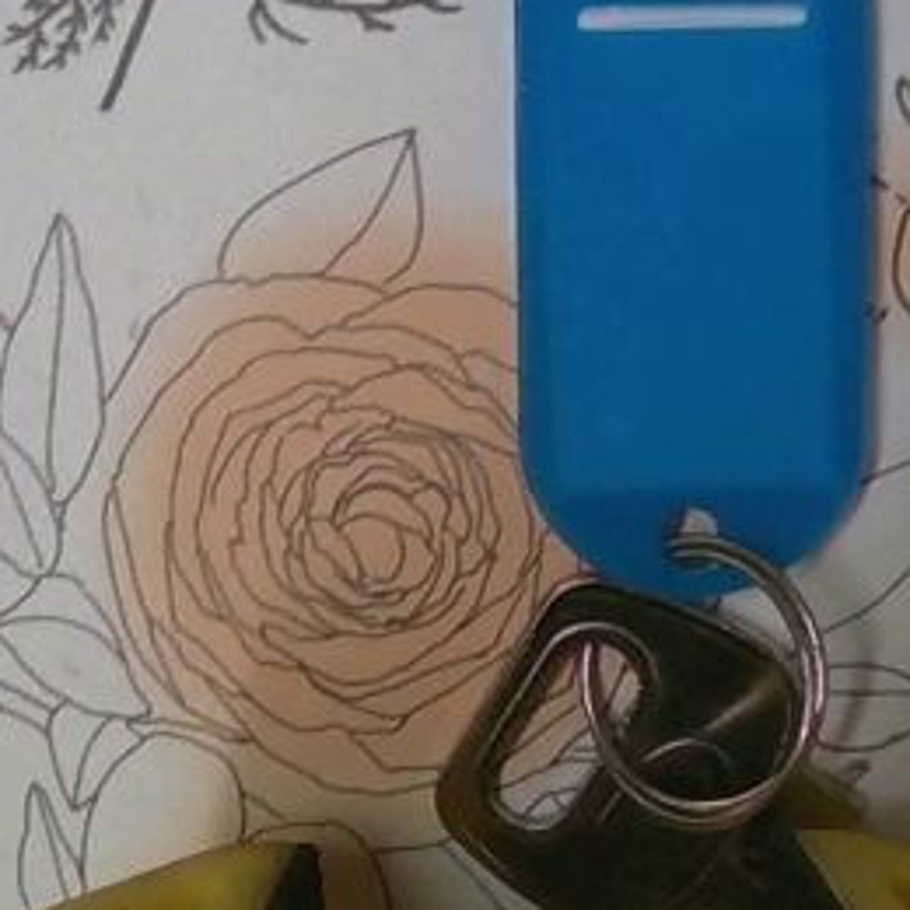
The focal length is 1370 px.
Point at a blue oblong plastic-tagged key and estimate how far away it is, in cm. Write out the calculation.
Pixel: (687, 103)
Edges: (519, 210), (869, 210)
Span in pixels = 869 - 519 = 350 px
Real span ~ 2.2 cm
Depth = focal length * real span / span in pixels = 1370 * 2.2 / 350 = 8.6 cm
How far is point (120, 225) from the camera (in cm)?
9.3
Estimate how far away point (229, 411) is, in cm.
9.4
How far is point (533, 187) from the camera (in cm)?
8.9
